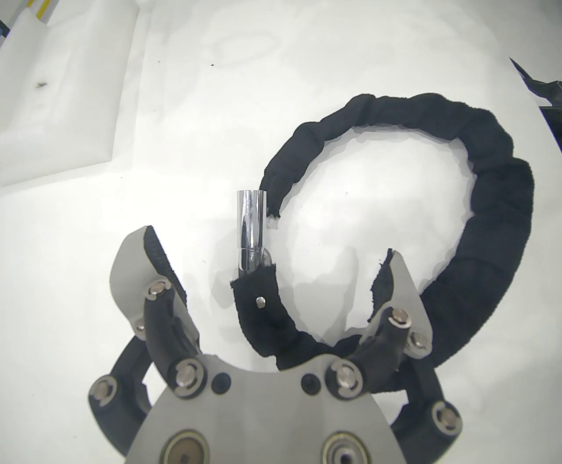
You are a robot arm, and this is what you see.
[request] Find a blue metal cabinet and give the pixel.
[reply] no blue metal cabinet visible
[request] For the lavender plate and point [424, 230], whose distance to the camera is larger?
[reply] not in this picture
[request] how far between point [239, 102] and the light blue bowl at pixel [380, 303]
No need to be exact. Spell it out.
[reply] no light blue bowl in this image
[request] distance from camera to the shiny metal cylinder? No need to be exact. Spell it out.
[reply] one hundred thirty millimetres
